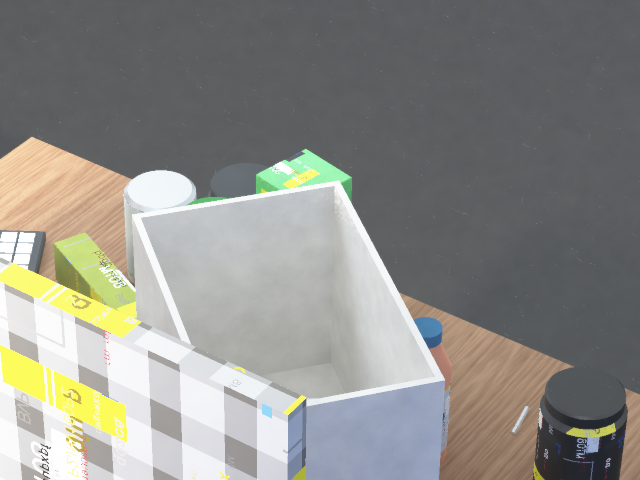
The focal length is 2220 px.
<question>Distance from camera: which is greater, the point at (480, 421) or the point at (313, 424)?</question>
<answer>The point at (480, 421)</answer>
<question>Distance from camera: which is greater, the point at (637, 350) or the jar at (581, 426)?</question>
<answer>The point at (637, 350)</answer>
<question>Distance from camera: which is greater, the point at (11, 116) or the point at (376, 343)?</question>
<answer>The point at (11, 116)</answer>
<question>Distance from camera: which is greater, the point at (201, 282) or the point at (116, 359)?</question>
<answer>The point at (201, 282)</answer>
